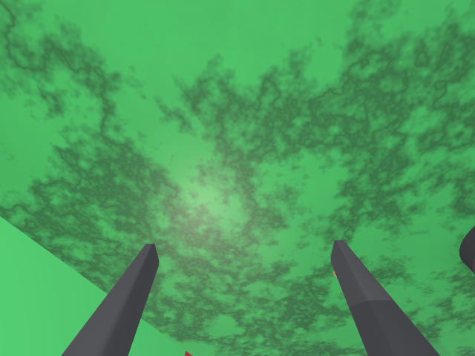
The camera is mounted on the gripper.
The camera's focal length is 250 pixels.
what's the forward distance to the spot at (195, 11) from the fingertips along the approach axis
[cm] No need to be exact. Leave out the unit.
11
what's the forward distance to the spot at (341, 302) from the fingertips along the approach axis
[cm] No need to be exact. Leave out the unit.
11
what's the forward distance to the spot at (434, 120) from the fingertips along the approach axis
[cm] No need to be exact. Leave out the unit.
11
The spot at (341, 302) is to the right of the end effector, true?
yes
